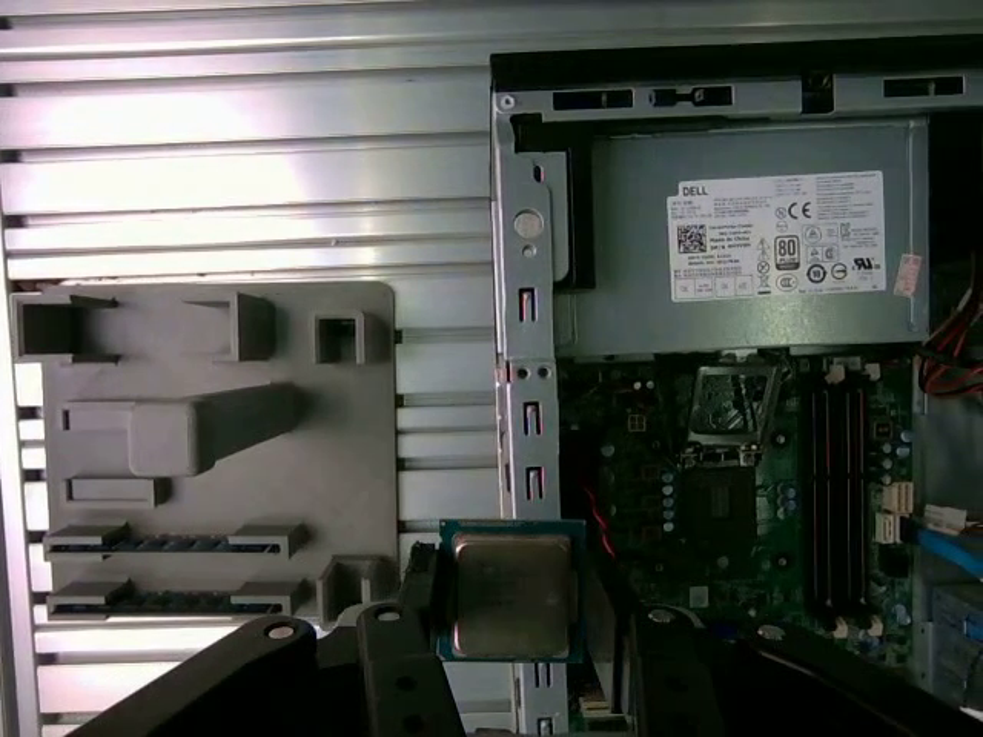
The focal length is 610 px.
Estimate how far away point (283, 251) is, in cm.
37.3
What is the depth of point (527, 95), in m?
0.204
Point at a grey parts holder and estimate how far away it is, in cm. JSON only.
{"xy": [220, 418], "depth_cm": 26.1}
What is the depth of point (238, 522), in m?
0.377
